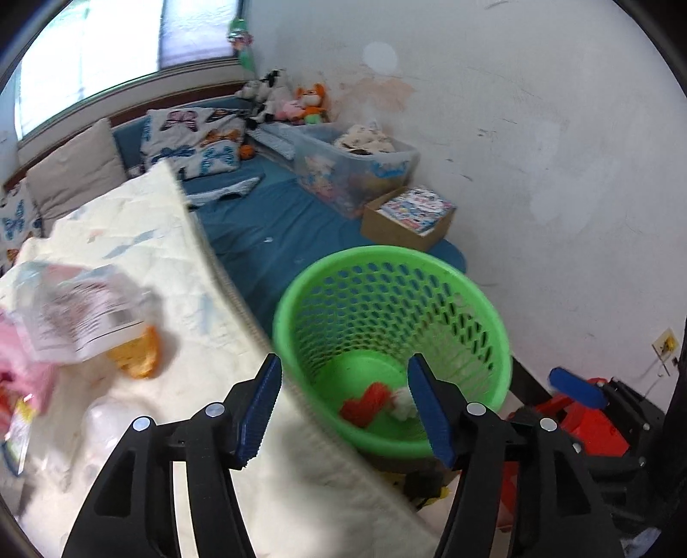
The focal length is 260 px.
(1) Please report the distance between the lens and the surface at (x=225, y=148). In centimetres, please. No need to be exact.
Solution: The camera is 113 cm from the surface at (x=225, y=148).
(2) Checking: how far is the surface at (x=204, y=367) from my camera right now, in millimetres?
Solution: The surface at (x=204, y=367) sits about 181 mm away.
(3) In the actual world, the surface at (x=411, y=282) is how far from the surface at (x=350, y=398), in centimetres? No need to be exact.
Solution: Roughly 23 cm in a straight line.
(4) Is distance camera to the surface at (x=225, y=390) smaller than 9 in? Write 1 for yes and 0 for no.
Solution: 1
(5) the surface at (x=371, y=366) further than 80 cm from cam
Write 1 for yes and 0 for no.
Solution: 0
